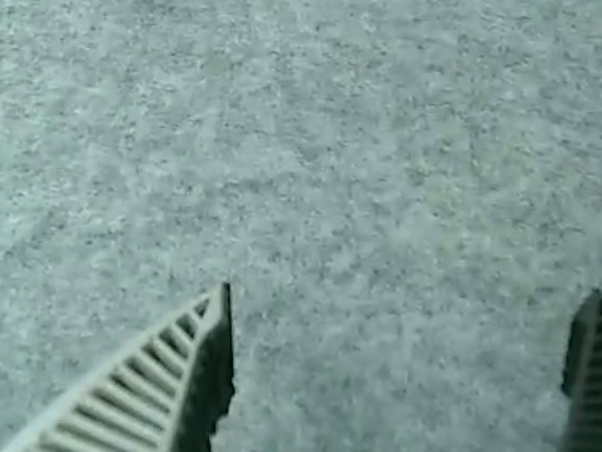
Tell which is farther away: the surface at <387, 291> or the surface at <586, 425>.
the surface at <387, 291>
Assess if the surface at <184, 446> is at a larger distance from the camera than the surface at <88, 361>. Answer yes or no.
no
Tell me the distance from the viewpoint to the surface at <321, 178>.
19.7 cm
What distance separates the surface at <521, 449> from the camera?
17.2 cm
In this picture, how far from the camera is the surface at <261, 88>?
20.8 cm
